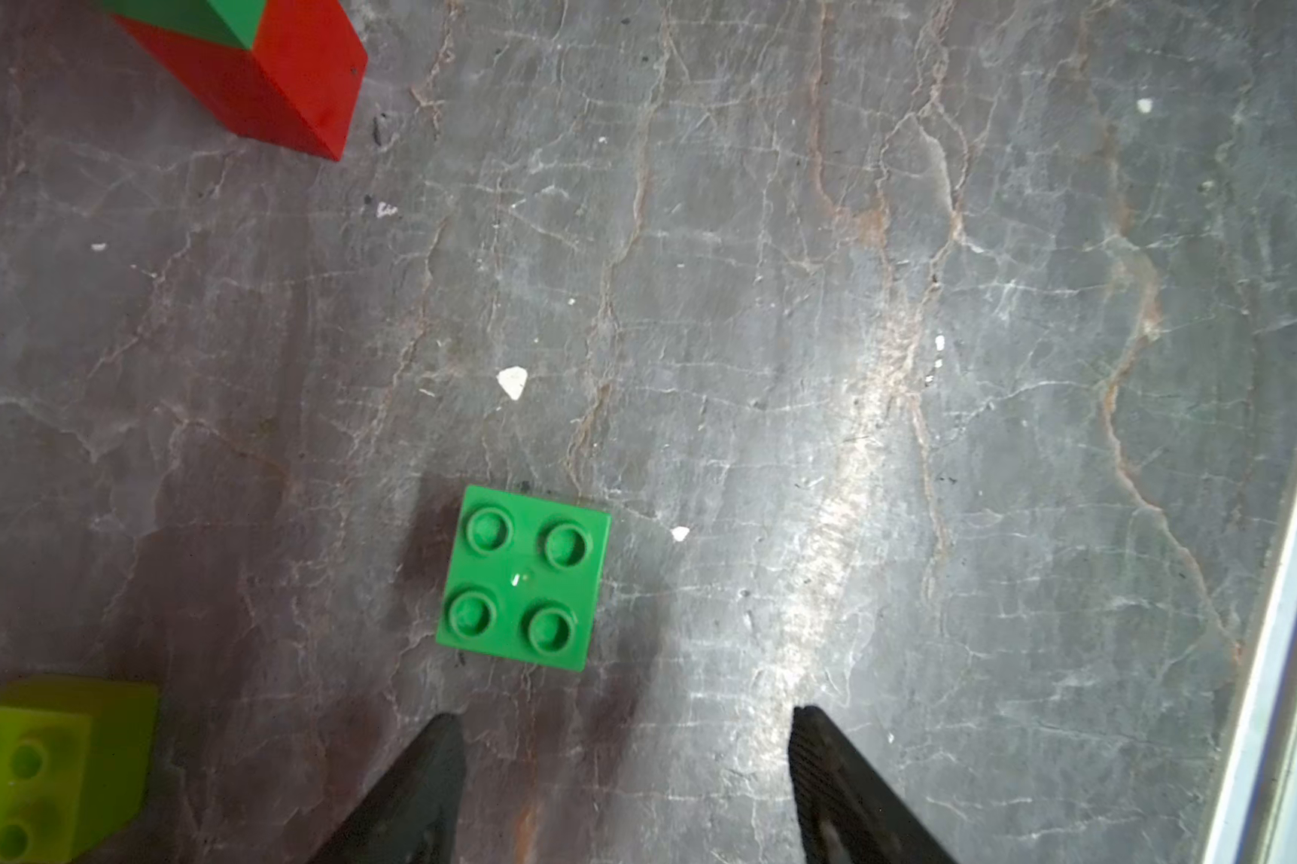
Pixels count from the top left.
* **estimated width of the dark-green four-stud lego brick at 525,569:** 31 mm
* **the dark-green four-stud lego brick at 525,569 z-depth:** 106 mm
